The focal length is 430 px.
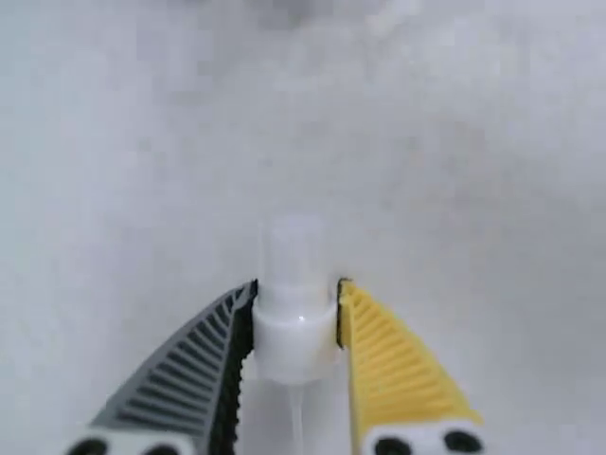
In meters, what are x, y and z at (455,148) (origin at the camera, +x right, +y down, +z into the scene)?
(0.052, -0.024, 0.138)

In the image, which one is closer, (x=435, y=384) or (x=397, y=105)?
(x=435, y=384)

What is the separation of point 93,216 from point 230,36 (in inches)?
3.57

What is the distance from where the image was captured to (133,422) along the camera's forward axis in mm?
79

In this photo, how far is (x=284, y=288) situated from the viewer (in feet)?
0.368

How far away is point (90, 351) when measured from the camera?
7.04 inches

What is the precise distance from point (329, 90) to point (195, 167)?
0.189 ft

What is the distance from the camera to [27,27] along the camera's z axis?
188 millimetres

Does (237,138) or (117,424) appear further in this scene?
(237,138)

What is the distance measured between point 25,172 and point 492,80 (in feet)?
0.618

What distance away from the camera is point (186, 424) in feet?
0.261

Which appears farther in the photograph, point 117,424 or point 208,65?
point 208,65

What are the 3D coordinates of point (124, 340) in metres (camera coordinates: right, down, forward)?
(-0.069, 0.047, 0.173)

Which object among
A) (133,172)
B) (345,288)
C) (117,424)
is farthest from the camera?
(133,172)

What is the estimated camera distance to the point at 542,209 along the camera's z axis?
5.13 inches

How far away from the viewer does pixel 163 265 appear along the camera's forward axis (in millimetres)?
167

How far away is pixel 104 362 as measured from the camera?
0.177 m

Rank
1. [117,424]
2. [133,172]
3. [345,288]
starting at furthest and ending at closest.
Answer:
[133,172] → [345,288] → [117,424]

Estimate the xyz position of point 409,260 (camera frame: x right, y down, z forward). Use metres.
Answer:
(0.037, 0.012, 0.140)

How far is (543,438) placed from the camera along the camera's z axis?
0.127 meters

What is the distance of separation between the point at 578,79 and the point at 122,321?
0.592 feet

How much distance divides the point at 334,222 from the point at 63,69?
13.3 centimetres

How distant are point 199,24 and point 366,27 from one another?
0.064 m
